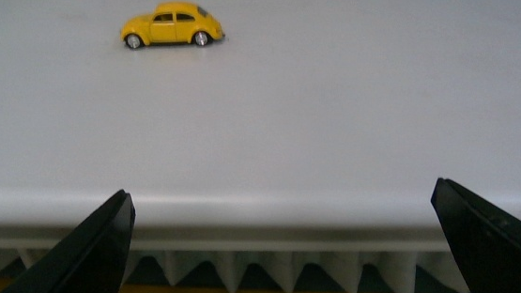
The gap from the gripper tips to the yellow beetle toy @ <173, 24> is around 0.385 m.
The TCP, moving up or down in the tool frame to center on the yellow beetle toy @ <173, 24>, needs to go 0.070 m down.
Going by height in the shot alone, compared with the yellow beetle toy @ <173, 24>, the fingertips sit lower.
